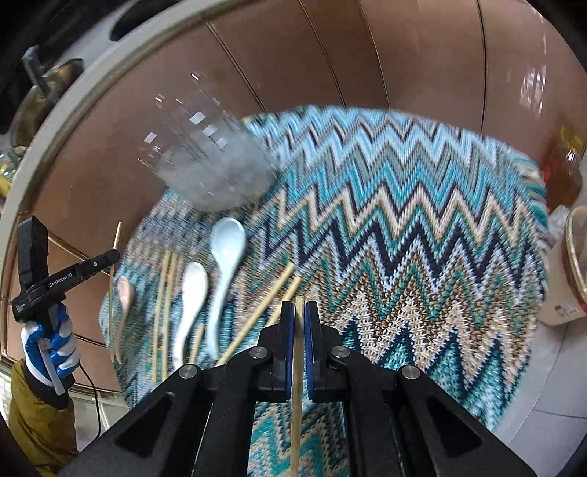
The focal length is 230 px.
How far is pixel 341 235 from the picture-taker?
0.210 meters

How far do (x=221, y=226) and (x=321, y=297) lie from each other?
0.455ft

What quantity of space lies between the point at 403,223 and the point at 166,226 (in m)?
0.364

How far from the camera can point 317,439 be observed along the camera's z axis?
0.426 feet

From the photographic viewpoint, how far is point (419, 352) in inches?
5.31

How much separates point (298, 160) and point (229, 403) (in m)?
0.290

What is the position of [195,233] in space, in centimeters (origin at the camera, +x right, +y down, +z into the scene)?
(-14.8, -2.3, 30.2)

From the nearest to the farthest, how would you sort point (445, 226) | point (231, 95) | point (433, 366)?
point (433, 366) → point (445, 226) → point (231, 95)

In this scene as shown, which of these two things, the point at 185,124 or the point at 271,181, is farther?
the point at 271,181

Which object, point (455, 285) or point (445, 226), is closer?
point (455, 285)

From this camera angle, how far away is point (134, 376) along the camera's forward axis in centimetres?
22.7

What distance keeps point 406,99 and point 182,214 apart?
38.78 inches

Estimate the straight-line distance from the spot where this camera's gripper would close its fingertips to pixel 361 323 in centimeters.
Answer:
6.3

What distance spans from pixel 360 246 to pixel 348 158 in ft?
0.409

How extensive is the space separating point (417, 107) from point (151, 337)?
1.147 meters

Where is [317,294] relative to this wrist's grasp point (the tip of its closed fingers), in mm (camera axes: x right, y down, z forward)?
(15, 1, 63)

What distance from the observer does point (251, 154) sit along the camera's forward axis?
9.26 inches

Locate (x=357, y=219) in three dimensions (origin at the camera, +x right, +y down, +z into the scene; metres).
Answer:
(0.057, -0.029, 0.211)

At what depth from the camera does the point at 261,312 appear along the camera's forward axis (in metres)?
0.202

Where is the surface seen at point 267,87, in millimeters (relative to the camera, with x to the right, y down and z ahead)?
(-81, -419, 470)

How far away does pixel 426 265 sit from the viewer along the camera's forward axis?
16.4 centimetres

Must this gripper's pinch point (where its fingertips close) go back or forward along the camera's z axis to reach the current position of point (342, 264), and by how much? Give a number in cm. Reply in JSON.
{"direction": "forward", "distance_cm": 6.6}

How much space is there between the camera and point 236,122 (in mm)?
212

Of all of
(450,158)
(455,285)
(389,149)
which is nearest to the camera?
(455,285)

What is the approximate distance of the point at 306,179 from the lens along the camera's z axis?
0.265 metres

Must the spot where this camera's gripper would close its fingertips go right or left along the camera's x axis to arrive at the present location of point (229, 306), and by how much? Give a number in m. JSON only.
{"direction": "left", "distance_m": 0.073}

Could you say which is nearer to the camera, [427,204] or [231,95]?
[427,204]
